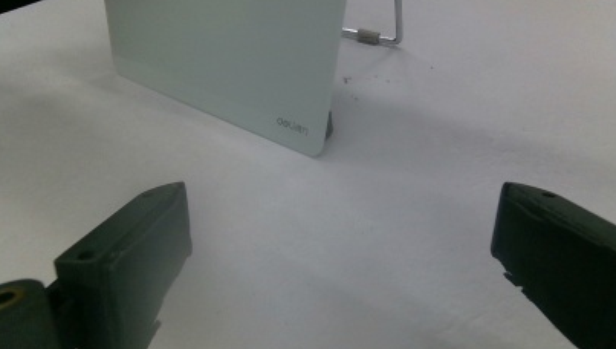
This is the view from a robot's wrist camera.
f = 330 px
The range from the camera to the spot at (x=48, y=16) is 38.9 centimetres.
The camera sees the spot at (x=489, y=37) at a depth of 25.6 centimetres.
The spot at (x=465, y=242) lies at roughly 14.2 centimetres from the camera.
